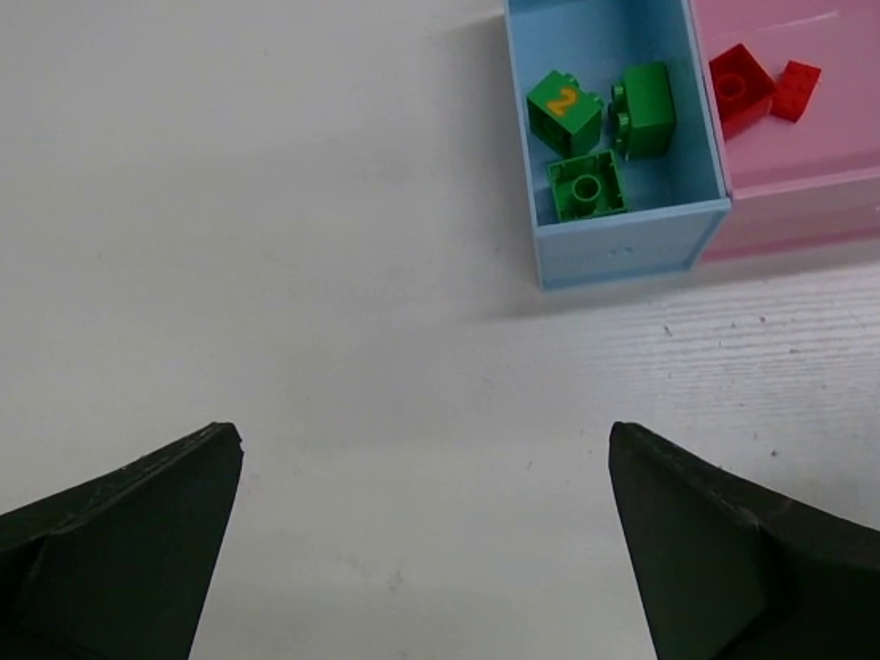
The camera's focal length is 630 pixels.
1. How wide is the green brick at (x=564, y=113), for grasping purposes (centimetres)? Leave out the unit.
3.9
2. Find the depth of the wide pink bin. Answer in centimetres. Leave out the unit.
22.5
